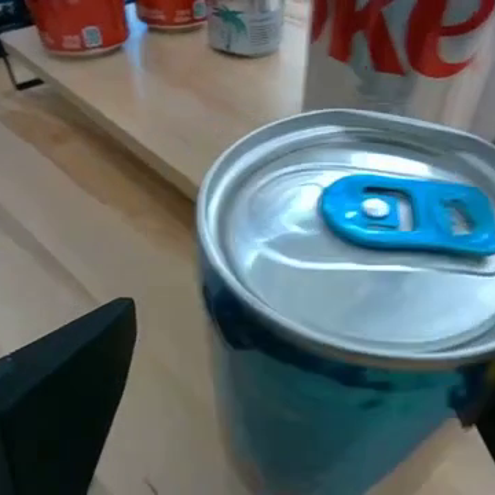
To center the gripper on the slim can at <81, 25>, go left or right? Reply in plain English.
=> Easy: left.
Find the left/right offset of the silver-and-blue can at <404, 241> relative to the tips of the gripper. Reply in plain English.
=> My estimate is 0.013 m right.
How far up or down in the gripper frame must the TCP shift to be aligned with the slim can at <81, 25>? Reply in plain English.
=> Target offset 0.091 m up.
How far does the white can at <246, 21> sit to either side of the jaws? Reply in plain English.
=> Estimate: 0.017 m left.
